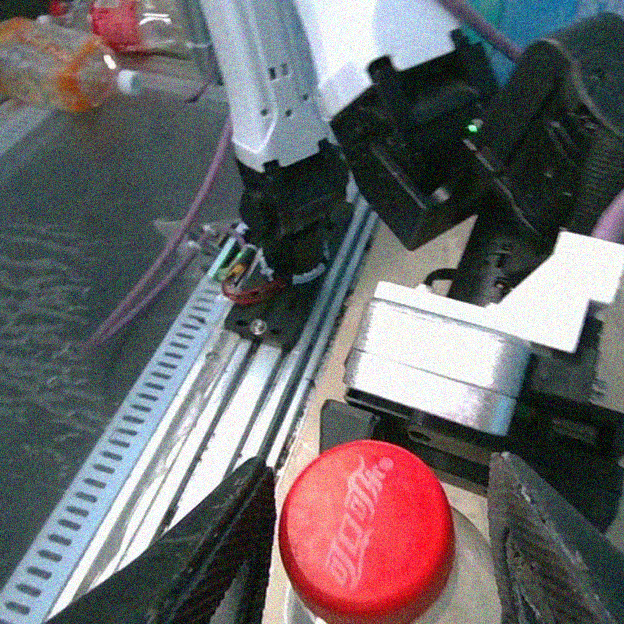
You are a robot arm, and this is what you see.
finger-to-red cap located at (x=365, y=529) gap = 1.3 cm.
